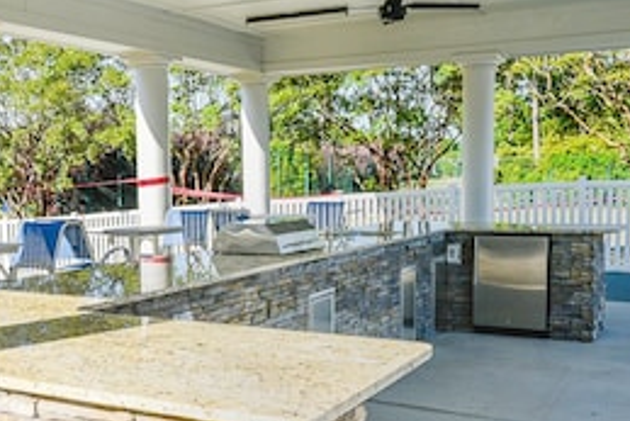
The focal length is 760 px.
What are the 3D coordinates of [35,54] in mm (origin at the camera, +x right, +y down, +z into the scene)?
(-5650, -3135, 14894)

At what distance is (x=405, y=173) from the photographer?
61.6 feet

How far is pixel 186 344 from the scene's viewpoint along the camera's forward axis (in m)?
2.27

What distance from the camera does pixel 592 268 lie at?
264 inches

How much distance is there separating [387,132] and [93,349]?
54.2 ft

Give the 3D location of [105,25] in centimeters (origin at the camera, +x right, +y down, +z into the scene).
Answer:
(-209, -184, 743)

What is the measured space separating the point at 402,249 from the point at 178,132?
14440 millimetres

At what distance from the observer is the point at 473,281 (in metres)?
7.05

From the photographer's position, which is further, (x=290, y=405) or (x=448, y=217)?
(x=448, y=217)

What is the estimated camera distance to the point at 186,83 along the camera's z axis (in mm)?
20310

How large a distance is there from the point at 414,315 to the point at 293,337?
434 centimetres

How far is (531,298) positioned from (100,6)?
4847mm

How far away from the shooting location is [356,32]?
9.40 meters

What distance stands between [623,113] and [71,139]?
451 inches

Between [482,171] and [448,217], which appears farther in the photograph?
[448,217]

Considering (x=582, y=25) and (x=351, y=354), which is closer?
(x=351, y=354)

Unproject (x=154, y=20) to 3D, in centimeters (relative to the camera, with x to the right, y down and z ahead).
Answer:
(-174, -204, 809)

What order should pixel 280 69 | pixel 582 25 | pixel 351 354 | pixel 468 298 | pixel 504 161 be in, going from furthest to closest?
pixel 504 161
pixel 280 69
pixel 582 25
pixel 468 298
pixel 351 354

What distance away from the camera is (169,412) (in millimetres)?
1683

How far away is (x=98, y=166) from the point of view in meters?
19.3

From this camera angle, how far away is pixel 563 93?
16.3 meters

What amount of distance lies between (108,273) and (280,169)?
16290 millimetres

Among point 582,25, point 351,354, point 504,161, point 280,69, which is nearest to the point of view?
point 351,354
